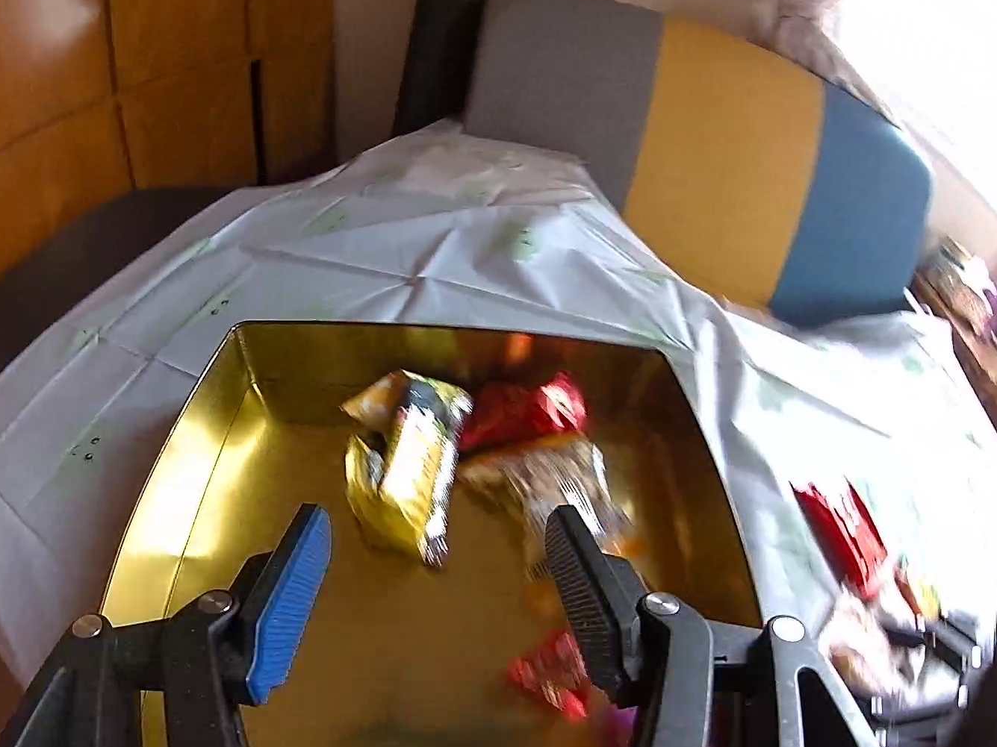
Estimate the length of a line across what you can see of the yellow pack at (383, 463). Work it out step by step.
Actual size ≈ 5.9 cm
Opposite edges: (344, 457), (455, 475)
Apparent size = √((455 - 344)² + (475 - 457)²) = 112 px
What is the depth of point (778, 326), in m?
0.747
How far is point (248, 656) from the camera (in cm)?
6.3
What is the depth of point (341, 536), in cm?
22.4
